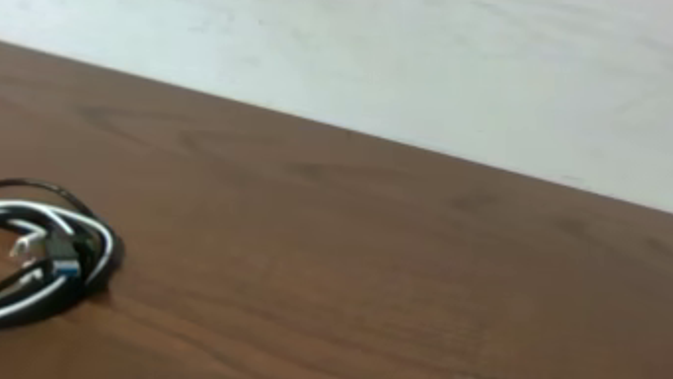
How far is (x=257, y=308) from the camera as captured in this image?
0.375 meters

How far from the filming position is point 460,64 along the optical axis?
1.910 feet

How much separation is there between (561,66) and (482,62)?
0.068 m

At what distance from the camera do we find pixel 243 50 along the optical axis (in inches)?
24.69

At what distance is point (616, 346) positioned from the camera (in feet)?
1.310

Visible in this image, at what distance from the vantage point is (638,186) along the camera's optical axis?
58.9 centimetres

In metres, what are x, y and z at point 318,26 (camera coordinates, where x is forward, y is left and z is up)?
(0.600, 0.016, 0.149)

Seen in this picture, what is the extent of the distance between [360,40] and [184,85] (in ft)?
0.615

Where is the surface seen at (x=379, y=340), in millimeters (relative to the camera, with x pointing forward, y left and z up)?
(367, -25, -88)

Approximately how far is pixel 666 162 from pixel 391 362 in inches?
14.50

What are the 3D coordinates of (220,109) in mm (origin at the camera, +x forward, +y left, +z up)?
(622, 110, 75)

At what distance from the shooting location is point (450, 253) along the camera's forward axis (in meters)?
0.463

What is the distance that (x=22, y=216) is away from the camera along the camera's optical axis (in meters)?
0.394

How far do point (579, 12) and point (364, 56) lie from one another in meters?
0.190

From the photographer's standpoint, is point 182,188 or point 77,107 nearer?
point 182,188

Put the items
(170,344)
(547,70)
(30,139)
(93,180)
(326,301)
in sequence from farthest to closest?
(547,70) → (30,139) → (93,180) → (326,301) → (170,344)

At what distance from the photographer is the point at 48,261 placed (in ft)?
1.147

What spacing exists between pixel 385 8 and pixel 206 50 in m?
0.182

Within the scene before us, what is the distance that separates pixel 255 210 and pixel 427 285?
0.453 feet

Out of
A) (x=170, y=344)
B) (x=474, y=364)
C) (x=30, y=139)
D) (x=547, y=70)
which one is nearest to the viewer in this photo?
(x=170, y=344)

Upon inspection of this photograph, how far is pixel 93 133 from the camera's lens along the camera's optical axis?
53.7 centimetres

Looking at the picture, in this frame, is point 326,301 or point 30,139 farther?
point 30,139
